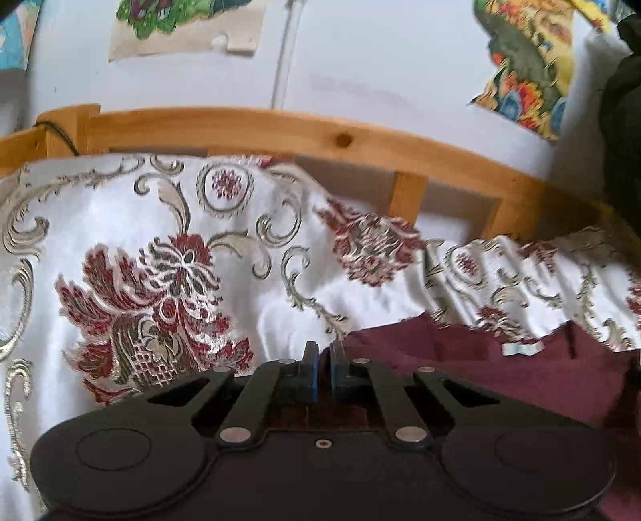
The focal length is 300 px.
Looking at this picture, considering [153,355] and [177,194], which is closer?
[153,355]

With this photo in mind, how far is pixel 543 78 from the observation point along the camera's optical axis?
357 millimetres

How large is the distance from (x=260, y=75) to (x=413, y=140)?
9.36 inches

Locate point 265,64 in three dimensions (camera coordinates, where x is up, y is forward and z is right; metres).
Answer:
(0.302, 0.349, -0.086)

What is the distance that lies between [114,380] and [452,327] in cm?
28.7

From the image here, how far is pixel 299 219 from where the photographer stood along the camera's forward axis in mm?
337

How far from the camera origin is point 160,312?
199 mm

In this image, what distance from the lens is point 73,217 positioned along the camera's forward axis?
0.17 m

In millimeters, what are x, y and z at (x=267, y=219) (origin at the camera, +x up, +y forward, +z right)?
(61, 319, -62)

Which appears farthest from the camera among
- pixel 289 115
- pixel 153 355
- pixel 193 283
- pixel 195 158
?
pixel 289 115

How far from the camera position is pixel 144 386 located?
164 mm

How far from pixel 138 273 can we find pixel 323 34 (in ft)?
1.30

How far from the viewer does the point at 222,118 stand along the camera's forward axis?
1.082 feet

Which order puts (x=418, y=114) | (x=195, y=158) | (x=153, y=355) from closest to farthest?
(x=153, y=355) < (x=195, y=158) < (x=418, y=114)

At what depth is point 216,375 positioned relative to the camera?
0.09 meters

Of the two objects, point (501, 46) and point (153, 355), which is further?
point (501, 46)

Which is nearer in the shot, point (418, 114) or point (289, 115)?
point (289, 115)

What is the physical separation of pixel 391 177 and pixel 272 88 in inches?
8.52

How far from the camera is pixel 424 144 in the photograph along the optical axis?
14.45 inches

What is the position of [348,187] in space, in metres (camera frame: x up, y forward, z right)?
(0.124, 0.413, 0.034)

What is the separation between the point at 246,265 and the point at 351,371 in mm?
201

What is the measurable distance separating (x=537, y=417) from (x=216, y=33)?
0.51 m

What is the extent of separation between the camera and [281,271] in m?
0.31
